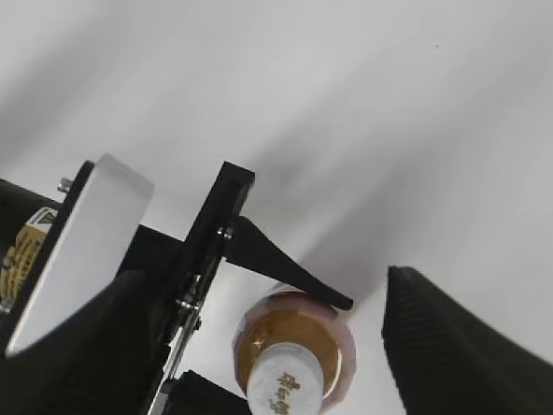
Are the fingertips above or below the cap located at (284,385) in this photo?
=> Above.
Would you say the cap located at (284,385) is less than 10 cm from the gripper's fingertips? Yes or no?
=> Yes.
